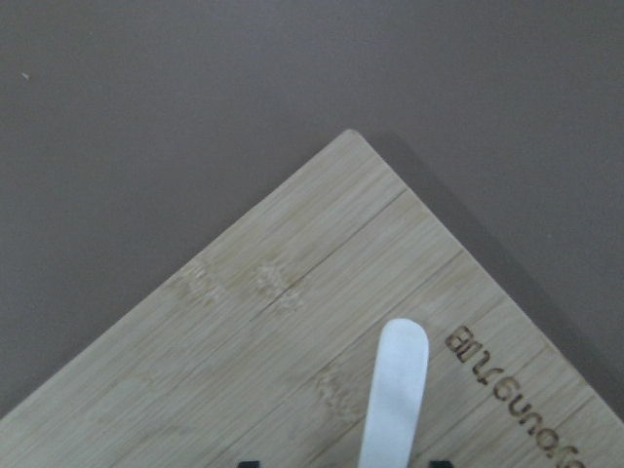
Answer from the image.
Give the depth of the spot at pixel <272, 208> relative to the camera. Use a full sentence. -> The estimated depth of the spot at pixel <272, 208> from the camera is 177 millimetres.
The spot at pixel <217, 107> is how far from the camera? Use a full sentence. -> As far as I can tell, the spot at pixel <217, 107> is 200 millimetres from the camera.
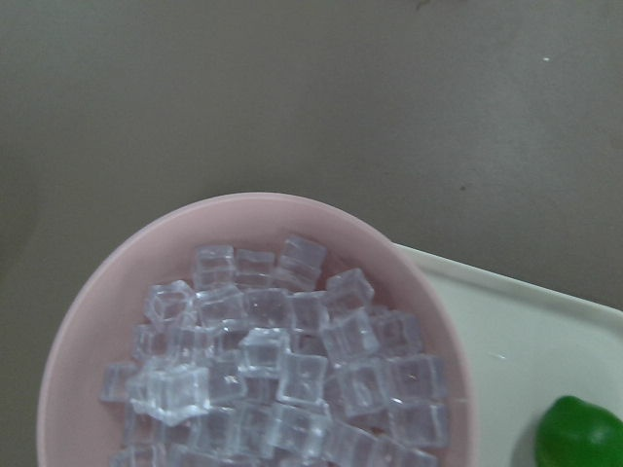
Give the depth of the spot at pixel <225, 74> relative to the camera. Use a full sentence. -> The estimated depth of the spot at pixel <225, 74> from the camera is 365 millimetres.
The spot at pixel <593, 134> is how far from the camera? Use a full sentence. -> As far as I can tell, the spot at pixel <593, 134> is 320 millimetres from the camera.
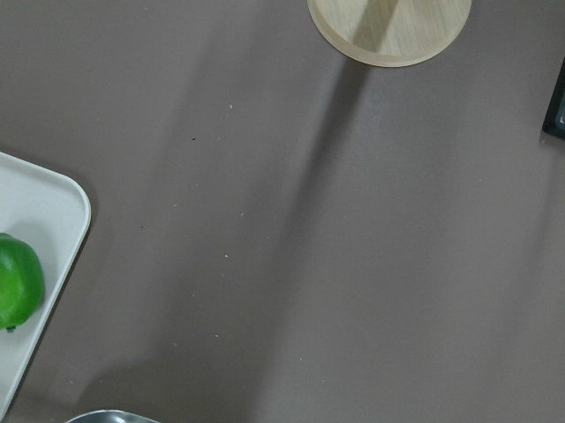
Give the depth of the spot at pixel <443, 86> relative to the camera. Use a full sentence. -> The estimated depth of the spot at pixel <443, 86> from the camera is 361 millimetres.
The spot at pixel <180, 190> is how far from the camera? Use a full sentence. -> As far as I can tell, the spot at pixel <180, 190> is 347 millimetres from the camera.
